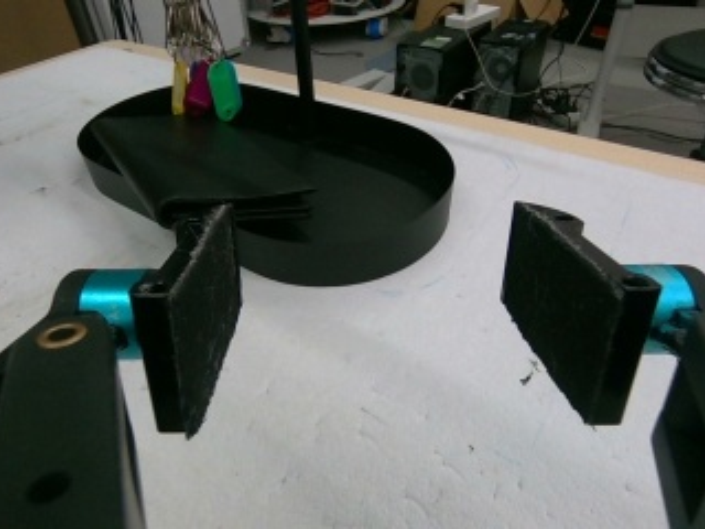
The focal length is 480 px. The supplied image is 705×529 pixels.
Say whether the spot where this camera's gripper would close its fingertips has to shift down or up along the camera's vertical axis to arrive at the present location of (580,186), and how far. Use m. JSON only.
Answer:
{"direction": "up", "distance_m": 0.059}

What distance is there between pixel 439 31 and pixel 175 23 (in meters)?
1.391

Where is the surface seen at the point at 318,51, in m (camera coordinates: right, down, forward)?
(-0.186, -1.146, 2.567)

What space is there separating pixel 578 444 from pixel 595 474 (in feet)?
0.040

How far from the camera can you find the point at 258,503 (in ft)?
0.571

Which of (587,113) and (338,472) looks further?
(587,113)

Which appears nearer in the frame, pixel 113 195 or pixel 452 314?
pixel 452 314

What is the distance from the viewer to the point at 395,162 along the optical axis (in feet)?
1.168

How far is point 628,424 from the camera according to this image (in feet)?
0.639

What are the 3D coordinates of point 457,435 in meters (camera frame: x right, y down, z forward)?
(0.042, 0.068, 0.193)

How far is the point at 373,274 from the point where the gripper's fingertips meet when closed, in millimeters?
148

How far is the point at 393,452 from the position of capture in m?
0.187

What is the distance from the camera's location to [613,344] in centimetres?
7.9

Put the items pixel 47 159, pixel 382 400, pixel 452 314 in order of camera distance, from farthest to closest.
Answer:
pixel 47 159 → pixel 452 314 → pixel 382 400

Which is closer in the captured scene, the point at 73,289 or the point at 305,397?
the point at 73,289

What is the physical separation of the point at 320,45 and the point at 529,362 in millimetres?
2762

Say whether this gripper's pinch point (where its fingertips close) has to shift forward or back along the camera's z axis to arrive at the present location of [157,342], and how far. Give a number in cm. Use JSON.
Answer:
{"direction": "back", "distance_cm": 3.7}

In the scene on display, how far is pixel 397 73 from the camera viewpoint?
62.75 inches

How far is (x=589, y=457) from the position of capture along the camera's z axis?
0.606 feet

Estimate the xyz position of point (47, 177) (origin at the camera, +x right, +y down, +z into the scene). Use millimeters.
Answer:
(-239, -68, 365)

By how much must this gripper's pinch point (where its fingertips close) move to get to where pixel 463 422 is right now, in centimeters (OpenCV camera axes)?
(4.1, 5.8, 8.5)

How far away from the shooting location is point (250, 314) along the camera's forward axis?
0.247 metres

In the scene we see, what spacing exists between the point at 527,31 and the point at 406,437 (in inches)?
68.65

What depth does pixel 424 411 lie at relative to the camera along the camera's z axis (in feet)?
0.662

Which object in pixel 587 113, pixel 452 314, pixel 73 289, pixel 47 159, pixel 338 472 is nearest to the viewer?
pixel 73 289

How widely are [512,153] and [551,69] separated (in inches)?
81.22

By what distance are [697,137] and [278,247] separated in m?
1.952
